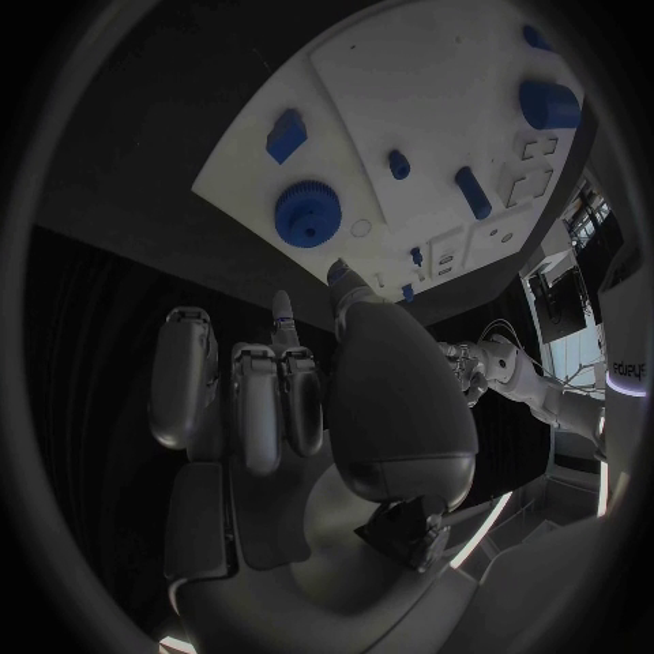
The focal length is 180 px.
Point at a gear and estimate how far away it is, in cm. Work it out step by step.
Pixel: (308, 213)
Edges: (307, 180), (307, 248)
Size in the image = 248 - 180 = 68 px
Real size ~ 5.0 cm
Depth = focal length * real size / size in the image = 180 * 5.0 / 68 = 13.2 cm
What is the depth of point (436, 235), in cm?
20.5
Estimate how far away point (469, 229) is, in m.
0.192
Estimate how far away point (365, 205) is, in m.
0.158
